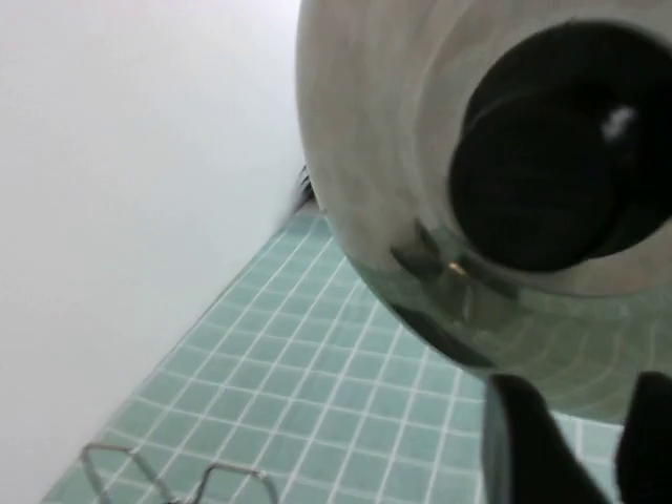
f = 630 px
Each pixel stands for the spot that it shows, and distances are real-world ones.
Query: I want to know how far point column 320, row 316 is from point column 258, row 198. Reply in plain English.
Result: The real-world distance between point column 320, row 316 and point column 258, row 198 is approximately 22.2 cm.
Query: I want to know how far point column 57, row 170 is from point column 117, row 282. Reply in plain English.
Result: The real-world distance between point column 57, row 170 and point column 117, row 282 is approximately 13.8 cm.
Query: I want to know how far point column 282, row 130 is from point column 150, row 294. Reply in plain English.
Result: The real-world distance between point column 282, row 130 and point column 150, row 294 is approximately 37.8 cm.
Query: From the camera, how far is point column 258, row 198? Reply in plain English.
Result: By my estimate, point column 258, row 198 is 91.4 cm from the camera.
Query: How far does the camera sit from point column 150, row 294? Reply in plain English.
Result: The depth of point column 150, row 294 is 69.2 cm.
